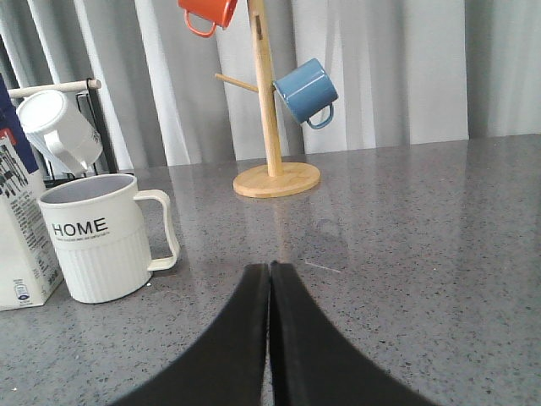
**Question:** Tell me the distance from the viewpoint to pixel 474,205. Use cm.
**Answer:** 46.5 centimetres

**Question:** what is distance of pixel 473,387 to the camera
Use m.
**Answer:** 0.239 metres

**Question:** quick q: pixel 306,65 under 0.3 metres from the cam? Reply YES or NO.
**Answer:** NO

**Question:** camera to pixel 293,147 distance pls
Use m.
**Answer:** 0.764 metres

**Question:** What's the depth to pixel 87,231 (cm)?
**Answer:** 34.4 centimetres

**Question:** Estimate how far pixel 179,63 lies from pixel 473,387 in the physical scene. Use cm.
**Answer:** 66.4 centimetres

